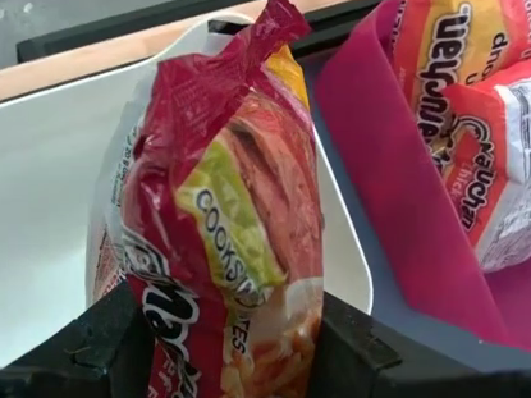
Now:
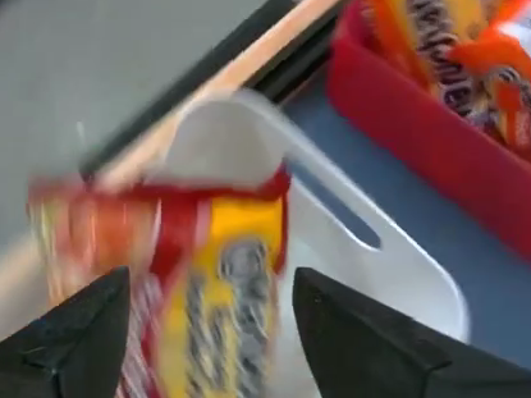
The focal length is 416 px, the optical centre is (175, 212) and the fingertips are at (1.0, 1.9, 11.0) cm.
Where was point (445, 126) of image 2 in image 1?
[411, 152]
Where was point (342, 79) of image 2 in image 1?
[340, 70]
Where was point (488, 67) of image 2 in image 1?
[466, 117]
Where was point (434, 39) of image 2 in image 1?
[439, 70]
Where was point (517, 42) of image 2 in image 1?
[503, 105]
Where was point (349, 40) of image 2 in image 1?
[373, 34]
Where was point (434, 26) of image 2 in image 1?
[446, 59]
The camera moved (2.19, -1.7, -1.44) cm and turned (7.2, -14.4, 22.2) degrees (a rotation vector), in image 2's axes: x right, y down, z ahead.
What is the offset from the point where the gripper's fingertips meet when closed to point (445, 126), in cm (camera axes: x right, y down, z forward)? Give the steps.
In image 1: (411, 152)
Lens distortion: small
With the camera's turn undone = (411, 152) rotated by (-7.2, 14.4, -22.2) degrees = (524, 77)
Parallax in x = 524 - 445 = 79 px
Pixels from centre = 524 - 175 = 349 px
Depth = (focal length · move right - pixels from centre · move ahead) / parallax = (416 · 2.19 - 349 · (-1.44)) / 79 = (911.04 - (-502.56)) / 79 = 1413.6 / 79 = 17.9 cm
Right of the camera = (x - centre x) · depth / focal length = (445 - 175) · 17.9 / 416 = 11.6 cm
Down from the camera = (y - centre y) · depth / focal length = (126 - 212) · 17.9 / 416 = -3.7 cm
Offset = (right, down, depth) - fingertips = (11.6, -3.7, 17.9) - (1.0, 1.9, 11.0) = (10.6, -5.6, 6.9) cm
Between the fingers? no
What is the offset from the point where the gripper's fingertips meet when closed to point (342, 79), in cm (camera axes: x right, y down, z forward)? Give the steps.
In image 1: (340, 70)
Lens distortion: small
With the camera's turn undone = (340, 70) rotated by (-7.2, 14.4, -22.2) degrees = (398, 36)
Parallax in x = 398 - 342 = 56 px
Pixels from centre = 398 - 175 = 223 px
Depth = (focal length · move right - pixels from centre · move ahead) / parallax = (416 · 2.19 - 223 · (-1.44)) / 56 = (911.04 - (-321.12)) / 56 = 1232.16 / 56 = 22.0 cm
Right of the camera = (x - centre x) · depth / focal length = (342 - 175) · 22.0 / 416 = 8.8 cm
Down from the camera = (y - centre y) · depth / focal length = (79 - 212) · 22.0 / 416 = -7.0 cm
Offset = (right, down, depth) - fingertips = (8.8, -7.0, 22.0) - (1.0, 1.9, 11.0) = (7.8, -8.9, 11.0) cm
Between the fingers? no
